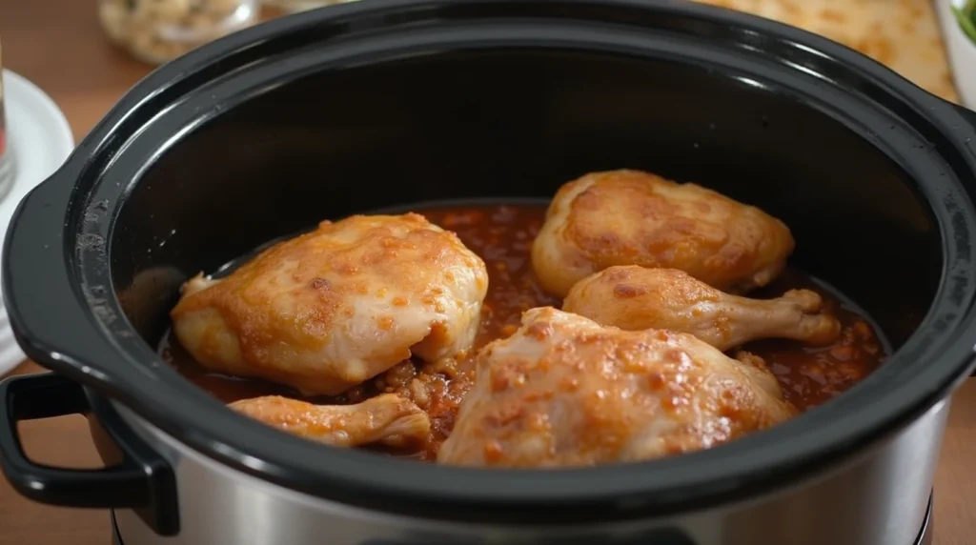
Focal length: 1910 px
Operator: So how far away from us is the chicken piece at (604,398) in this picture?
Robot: around 653 millimeters
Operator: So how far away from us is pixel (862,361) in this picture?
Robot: around 788 millimeters
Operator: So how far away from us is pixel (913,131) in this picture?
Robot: around 755 millimeters
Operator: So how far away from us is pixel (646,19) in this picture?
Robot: around 827 millimeters
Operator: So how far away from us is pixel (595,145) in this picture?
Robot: around 861 millimeters
